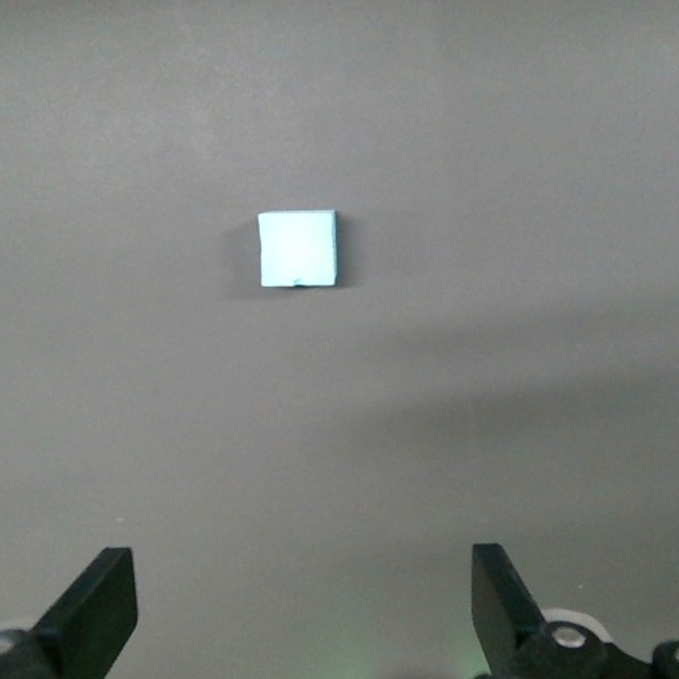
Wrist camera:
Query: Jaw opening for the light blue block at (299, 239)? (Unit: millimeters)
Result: 61 mm
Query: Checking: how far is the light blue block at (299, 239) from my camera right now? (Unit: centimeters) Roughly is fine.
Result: 48 cm
